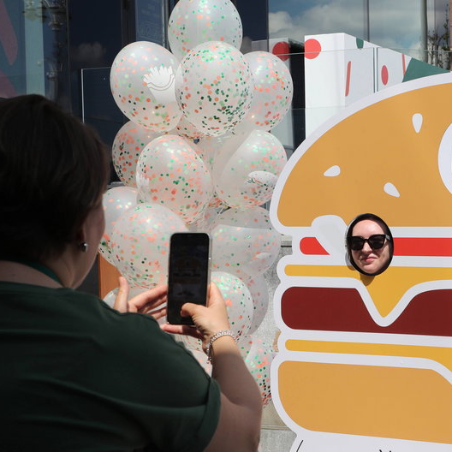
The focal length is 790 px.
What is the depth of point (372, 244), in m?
2.96
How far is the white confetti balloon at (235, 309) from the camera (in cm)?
338.9
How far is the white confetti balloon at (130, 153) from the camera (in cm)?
366.4
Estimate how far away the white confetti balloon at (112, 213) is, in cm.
357.4
